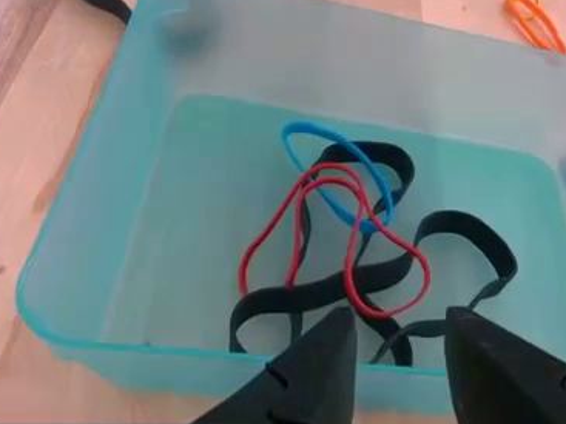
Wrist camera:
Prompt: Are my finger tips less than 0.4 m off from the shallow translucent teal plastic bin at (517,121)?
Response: yes

